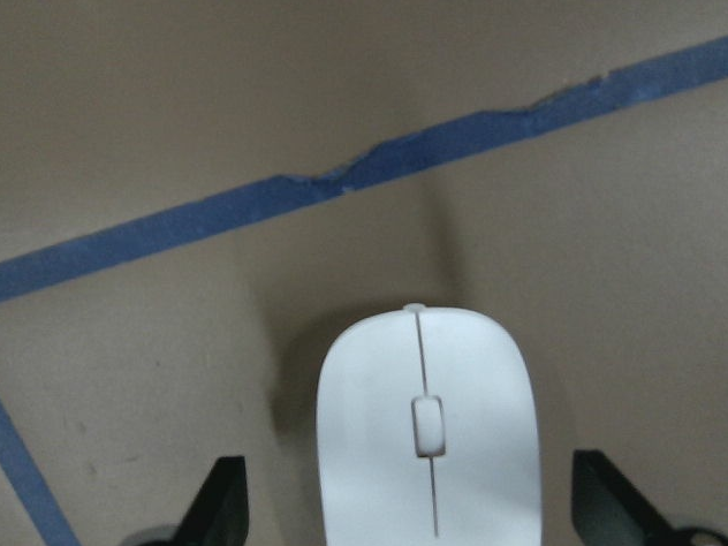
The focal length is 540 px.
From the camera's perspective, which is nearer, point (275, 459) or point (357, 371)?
point (357, 371)

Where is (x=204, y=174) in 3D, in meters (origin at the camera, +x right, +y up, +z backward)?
(-0.042, 0.026, -0.140)

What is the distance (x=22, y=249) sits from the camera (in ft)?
0.472

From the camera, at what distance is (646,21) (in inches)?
5.22

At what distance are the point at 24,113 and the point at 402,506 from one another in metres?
0.139

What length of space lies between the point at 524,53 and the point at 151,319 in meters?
0.122

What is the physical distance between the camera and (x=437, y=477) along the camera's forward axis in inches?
5.38

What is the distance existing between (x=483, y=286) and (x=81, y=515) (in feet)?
0.465

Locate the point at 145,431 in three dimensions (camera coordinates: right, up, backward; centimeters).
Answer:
(-6.5, -4.7, -15.9)

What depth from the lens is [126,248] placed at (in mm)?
144

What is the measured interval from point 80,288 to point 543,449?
0.468ft

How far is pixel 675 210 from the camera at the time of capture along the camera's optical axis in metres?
0.145

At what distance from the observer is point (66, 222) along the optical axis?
0.142 meters

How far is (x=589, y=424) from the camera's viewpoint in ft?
0.531

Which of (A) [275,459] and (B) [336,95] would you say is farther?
(A) [275,459]

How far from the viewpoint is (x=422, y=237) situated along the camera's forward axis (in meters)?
0.145

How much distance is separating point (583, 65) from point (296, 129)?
0.244ft

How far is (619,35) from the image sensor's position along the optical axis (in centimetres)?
13.3

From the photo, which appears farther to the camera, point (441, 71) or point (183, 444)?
point (183, 444)

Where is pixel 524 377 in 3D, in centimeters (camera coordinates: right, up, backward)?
(4.1, -2.7, -13.7)

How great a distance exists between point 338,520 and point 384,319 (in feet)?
0.177
